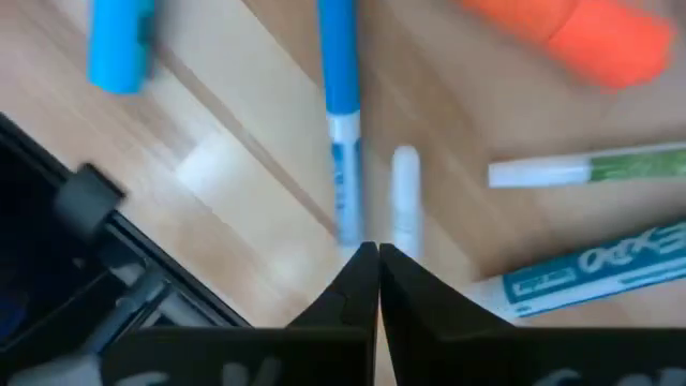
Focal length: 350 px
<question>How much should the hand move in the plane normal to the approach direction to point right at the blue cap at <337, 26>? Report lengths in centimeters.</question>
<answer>left 1.3; up 6.7</answer>
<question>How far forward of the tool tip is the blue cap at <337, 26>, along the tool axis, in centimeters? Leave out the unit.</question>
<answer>2.1</answer>
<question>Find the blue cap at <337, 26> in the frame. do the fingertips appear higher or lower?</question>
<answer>lower</answer>
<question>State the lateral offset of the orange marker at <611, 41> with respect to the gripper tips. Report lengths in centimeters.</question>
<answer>right 5.4</answer>
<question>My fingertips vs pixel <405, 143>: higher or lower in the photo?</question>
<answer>lower</answer>
